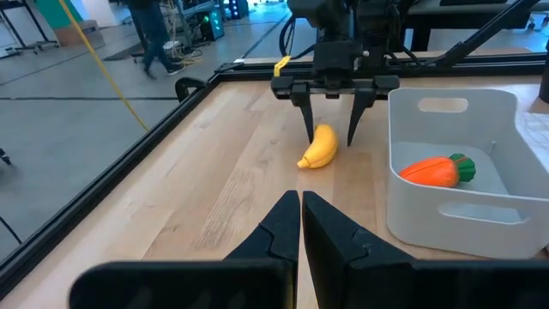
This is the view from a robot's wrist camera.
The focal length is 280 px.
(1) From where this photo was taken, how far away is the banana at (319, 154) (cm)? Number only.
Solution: 36
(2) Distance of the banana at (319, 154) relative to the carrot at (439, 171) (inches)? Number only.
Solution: 5
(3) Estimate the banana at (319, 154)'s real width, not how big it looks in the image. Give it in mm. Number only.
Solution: 36
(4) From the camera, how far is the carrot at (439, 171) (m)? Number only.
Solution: 0.29
